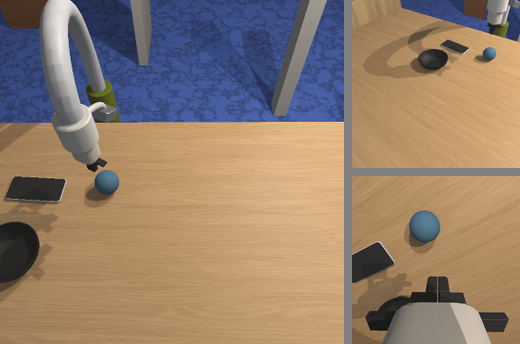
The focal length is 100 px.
In this photo, of the spot at pixel [377, 342] and the ball at pixel [424, 226], the more distant one is the spot at pixel [377, 342].
In this photo, of the spot at pixel [359, 331] and the spot at pixel [372, 223], the more distant one is the spot at pixel [359, 331].
In this photo, of the phone at pixel [366, 262] and the spot at pixel [387, 316], the more distant one is the phone at pixel [366, 262].
In this photo, of the spot at pixel [374, 279] and the spot at pixel [361, 235], the more distant one is the spot at pixel [374, 279].
The spot at pixel [384, 266] appears at a camera distance of 29.7 cm.
